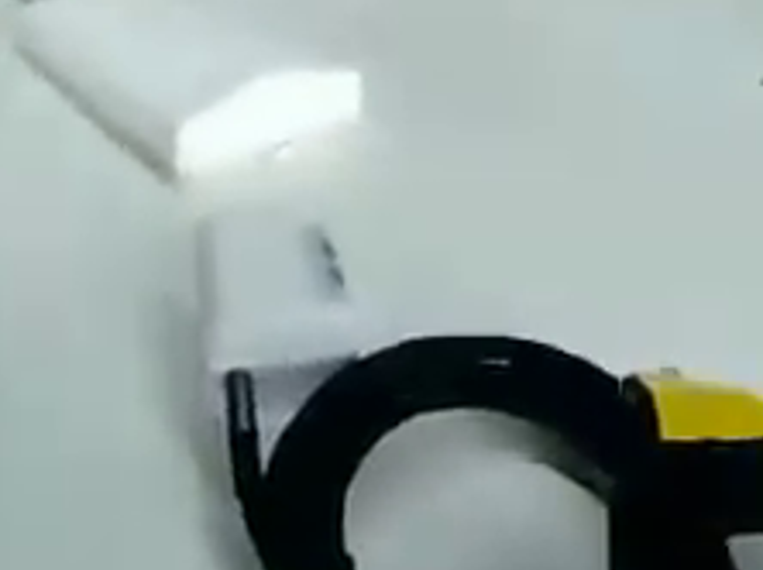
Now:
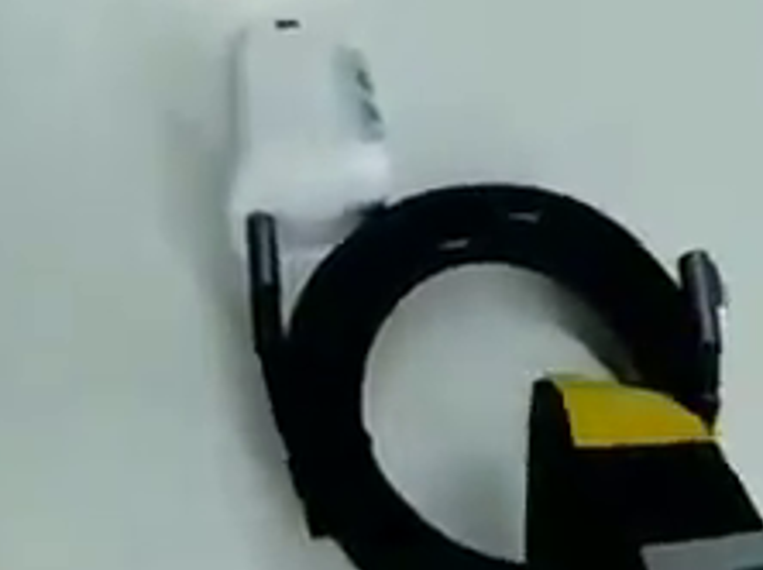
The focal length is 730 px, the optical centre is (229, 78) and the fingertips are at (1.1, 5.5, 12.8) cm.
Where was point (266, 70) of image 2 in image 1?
[235, 243]
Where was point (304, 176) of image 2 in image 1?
[277, 336]
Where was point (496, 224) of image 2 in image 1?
[469, 370]
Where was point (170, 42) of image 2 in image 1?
[147, 240]
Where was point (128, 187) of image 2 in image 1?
[108, 362]
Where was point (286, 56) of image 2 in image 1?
[254, 231]
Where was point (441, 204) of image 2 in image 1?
[413, 354]
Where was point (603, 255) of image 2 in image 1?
[576, 393]
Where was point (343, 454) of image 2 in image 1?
out of view
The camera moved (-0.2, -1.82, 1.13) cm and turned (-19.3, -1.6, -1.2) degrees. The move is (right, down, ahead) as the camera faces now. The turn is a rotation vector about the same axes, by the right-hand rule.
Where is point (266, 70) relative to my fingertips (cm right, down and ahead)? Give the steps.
In image 1: (235, 243)
Lens distortion: small
Without the rotation = (235, 243) rotated by (19.3, 1.6, 1.2) degrees = (254, -6)
Disparity in y = -6 - 70 = -76 px
Pixels from centre = -6 - 78 = -84 px
Depth = (focal length * move down - pixels from centre * move ahead) / disparity = (730 * (-1.82) - (-84) * 1.13) / (-76) = (-1328.6 - (-94.92)) / (-76) = -1233.68 / (-76) = 16.2 cm
Right of the camera = (x - centre x) * depth / focal length = (266 - 229) * 16.2 / 730 = 0.8 cm
Down from the camera = (y - centre y) * depth / focal length = (70 - 78) * 16.2 / 730 = -0.2 cm
Offset = (right, down, depth) - fingertips = (0.8, -0.2, 16.2) - (1.1, 5.5, 12.8) = (-0.3, -5.7, 3.4) cm
Would the fingertips close on that exact spot? no
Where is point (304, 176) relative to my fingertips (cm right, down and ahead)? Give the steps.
In image 1: (277, 336)
Lens distortion: too large to triangulate
Depth by eye ≈ 14.7 cm
Right of the camera = (x - centre x) * depth / focal length = (304 - 229) * 14.7 / 730 = 1.5 cm
Down from the camera = (y - centre y) * depth / focal length = (176 - 78) * 14.7 / 730 = 2.0 cm
Offset = (right, down, depth) - fingertips = (1.5, 2.0, 14.7) - (1.1, 5.5, 12.8) = (0.4, -3.5, 1.9) cm
Would the fingertips close on that exact spot? no
